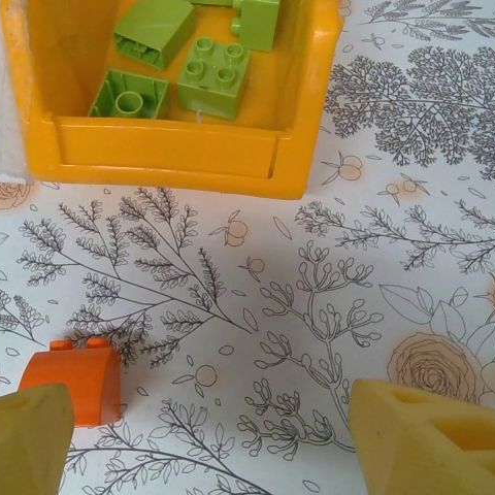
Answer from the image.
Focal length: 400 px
If the centre marker had to be moved to sit on the orange-yellow bin near (60, 43), should the marker go left or right?
Answer:
left
If the orange lego near (90, 371) were pushed directly away from the centre of the photo, which way would it move in the image, left or right?
Answer:
left
